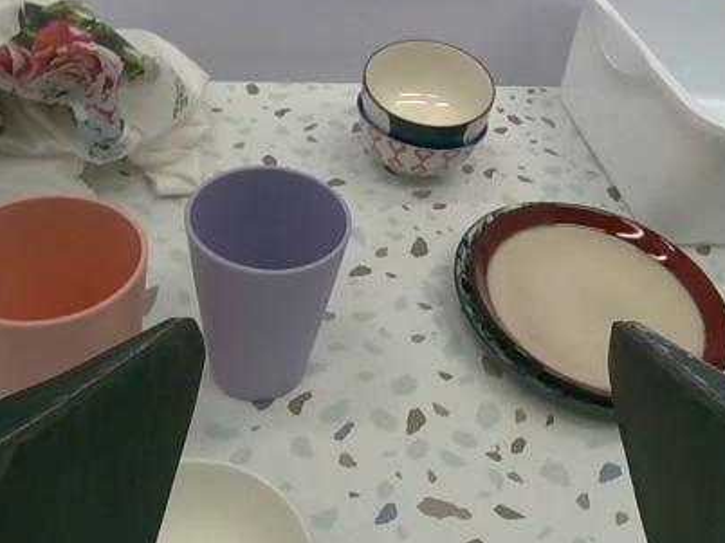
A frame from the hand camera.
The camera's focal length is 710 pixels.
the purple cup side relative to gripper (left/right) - Left.
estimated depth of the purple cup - 0.417 metres.
